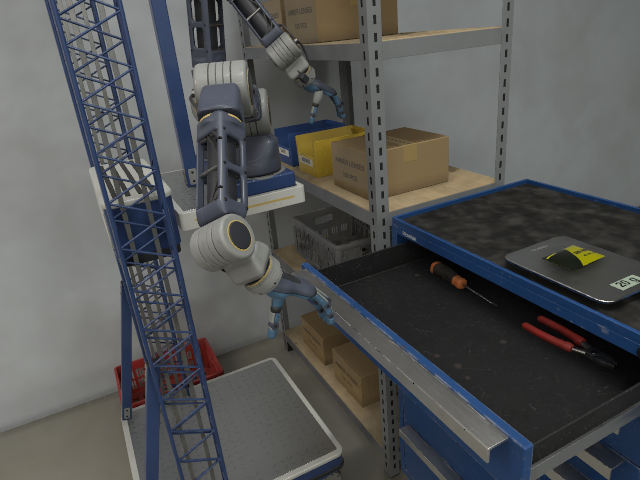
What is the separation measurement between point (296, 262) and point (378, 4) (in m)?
1.166

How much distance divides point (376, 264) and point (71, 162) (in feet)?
4.288

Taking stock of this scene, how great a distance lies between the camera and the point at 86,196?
1926mm

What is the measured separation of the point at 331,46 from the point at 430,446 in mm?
1096

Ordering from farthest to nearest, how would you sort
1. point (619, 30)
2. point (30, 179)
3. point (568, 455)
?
point (619, 30), point (30, 179), point (568, 455)

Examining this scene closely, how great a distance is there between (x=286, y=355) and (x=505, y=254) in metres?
1.557

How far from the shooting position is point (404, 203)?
1.370 m

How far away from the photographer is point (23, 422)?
2088mm

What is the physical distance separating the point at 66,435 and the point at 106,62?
1484mm

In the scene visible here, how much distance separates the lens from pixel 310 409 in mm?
1759

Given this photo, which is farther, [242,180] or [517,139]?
[517,139]

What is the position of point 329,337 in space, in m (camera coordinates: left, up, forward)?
(-0.039, -0.404, 2.064)

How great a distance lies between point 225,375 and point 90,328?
24.52 inches

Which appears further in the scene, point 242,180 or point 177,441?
point 177,441

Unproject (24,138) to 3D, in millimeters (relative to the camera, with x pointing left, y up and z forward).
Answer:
(1053, 362, 1774)

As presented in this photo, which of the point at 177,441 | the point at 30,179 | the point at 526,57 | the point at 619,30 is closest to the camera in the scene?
the point at 177,441

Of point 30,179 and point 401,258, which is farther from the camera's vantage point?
point 30,179

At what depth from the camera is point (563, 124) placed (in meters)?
3.021

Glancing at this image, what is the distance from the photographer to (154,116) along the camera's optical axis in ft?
6.393

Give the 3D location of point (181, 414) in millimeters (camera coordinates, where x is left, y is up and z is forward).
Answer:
(500, -629, 1795)

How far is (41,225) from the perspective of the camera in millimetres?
1886

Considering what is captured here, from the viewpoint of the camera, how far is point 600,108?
3.129 meters

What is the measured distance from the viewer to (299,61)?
132.0cm
